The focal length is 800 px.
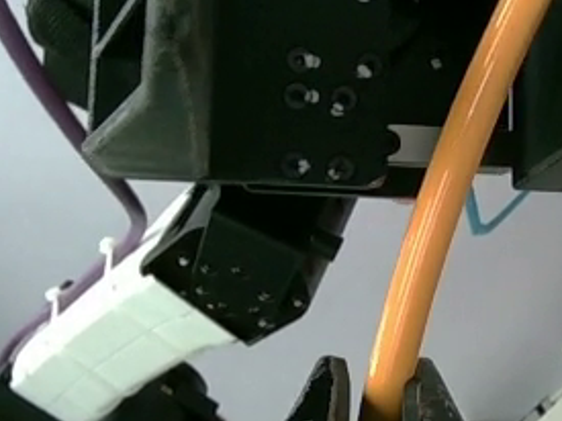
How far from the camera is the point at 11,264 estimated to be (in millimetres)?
834

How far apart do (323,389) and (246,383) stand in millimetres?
767

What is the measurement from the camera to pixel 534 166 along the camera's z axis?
0.149 m

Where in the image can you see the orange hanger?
(454, 174)

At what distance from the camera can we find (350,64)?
172mm

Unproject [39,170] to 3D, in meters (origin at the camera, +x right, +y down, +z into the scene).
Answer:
(-0.225, -0.036, 0.801)

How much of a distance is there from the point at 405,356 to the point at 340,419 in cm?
1.7

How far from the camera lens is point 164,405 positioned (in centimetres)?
49.9

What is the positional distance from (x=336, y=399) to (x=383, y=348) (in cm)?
1.2

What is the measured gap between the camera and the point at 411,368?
0.121m

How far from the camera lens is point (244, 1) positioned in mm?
172

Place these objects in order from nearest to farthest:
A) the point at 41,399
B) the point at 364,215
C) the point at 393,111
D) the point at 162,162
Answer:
the point at 162,162 < the point at 393,111 < the point at 41,399 < the point at 364,215

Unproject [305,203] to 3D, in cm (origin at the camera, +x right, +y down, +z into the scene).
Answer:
(0.9, -0.2, 28.8)

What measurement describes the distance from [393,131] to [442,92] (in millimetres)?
19

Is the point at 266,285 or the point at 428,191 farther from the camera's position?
the point at 266,285

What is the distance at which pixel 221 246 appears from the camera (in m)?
0.293

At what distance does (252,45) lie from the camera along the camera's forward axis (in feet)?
0.560

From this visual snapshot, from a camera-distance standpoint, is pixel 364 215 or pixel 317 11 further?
pixel 364 215
